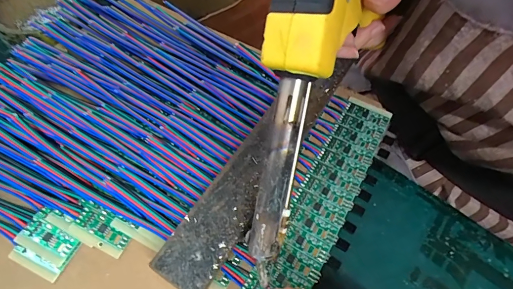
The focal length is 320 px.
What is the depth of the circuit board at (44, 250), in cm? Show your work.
Edge pixels: (49, 210), (13, 261)
Physical size ≈ 3.5 cm
Size in pixels = √((49 - 13)² + (261 - 210)²) = 62 px
Depth = focal length · physical size / size in pixels = 320 · 3.5 / 62 = 18.1 cm
